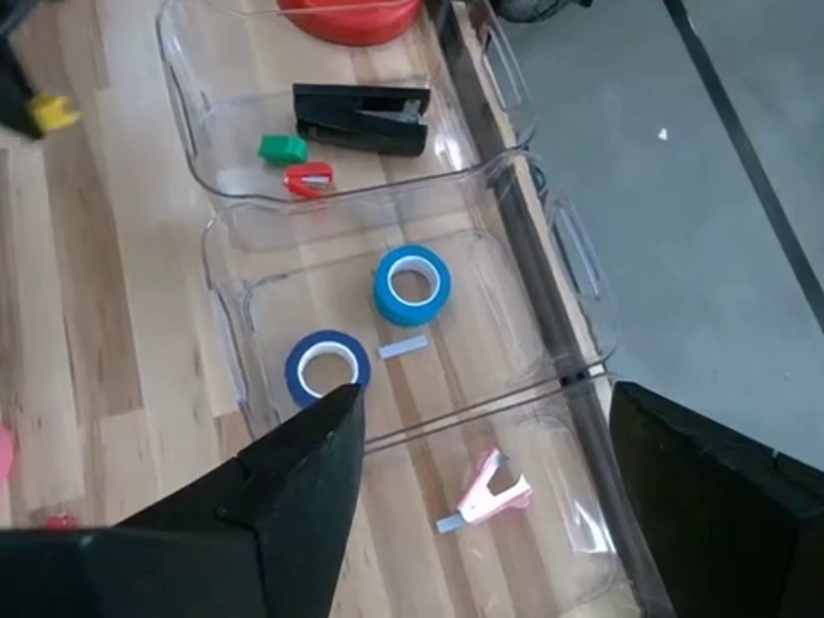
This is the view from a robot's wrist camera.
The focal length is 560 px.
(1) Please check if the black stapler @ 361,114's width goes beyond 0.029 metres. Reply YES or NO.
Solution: YES
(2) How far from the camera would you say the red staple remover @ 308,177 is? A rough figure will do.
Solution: Approximately 0.47 metres
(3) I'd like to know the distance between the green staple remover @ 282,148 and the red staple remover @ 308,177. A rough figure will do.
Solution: Approximately 0.03 metres
